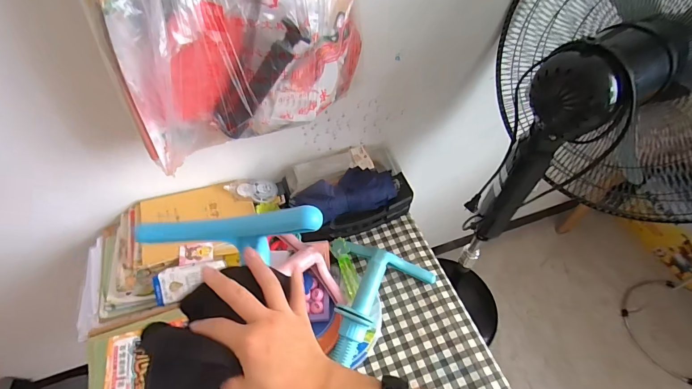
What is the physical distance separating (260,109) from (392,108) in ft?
1.096

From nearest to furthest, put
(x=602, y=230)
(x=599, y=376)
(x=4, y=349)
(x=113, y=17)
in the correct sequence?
(x=113, y=17) → (x=4, y=349) → (x=599, y=376) → (x=602, y=230)

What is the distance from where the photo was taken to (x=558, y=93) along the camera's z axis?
43.4cm

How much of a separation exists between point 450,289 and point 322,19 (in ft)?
1.755

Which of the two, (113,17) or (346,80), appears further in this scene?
(346,80)

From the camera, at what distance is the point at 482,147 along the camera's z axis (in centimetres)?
104.7

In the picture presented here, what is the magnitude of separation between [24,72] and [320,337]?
1109mm

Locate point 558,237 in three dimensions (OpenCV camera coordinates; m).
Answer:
(0.878, 0.178, 1.423)

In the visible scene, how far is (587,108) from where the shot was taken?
0.420 metres

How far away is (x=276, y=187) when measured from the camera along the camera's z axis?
755 millimetres

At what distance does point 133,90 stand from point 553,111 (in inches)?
21.14

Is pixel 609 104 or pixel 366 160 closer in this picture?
pixel 609 104

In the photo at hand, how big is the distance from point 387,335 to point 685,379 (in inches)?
46.74

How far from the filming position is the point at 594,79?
40.2cm

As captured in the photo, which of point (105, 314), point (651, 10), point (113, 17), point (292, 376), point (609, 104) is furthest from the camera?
point (105, 314)

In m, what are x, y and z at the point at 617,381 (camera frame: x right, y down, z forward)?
(0.910, 0.627, 1.153)

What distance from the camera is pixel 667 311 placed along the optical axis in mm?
1198

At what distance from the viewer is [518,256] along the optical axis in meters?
1.385

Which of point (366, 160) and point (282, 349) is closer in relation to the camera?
point (282, 349)

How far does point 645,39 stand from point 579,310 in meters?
1.140

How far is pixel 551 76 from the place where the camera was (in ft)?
1.426

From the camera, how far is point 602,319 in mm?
1235

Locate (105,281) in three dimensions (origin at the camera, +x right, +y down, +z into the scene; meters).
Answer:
(-0.466, 0.167, 0.666)
